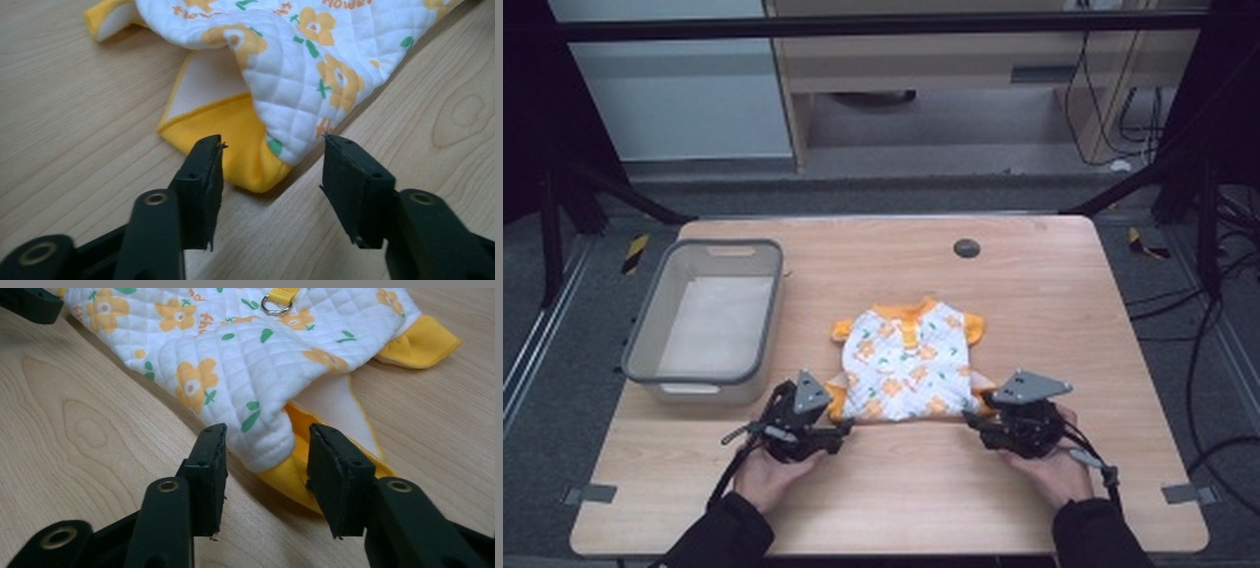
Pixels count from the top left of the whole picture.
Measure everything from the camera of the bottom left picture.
Pixel (x=179, y=530) is at a depth of 5.3 centimetres.
Measured from the camera, the closer of pixel (x=252, y=457) and pixel (x=81, y=387) is pixel (x=252, y=457).
distance from pixel (x=179, y=530) to pixel (x=252, y=457) is roughly 6.0 centimetres
For pixel (x=162, y=308) versus pixel (x=318, y=532), closer to the camera is pixel (x=318, y=532).
Pixel (x=447, y=467) lies at roughly 13.3 centimetres from the camera.
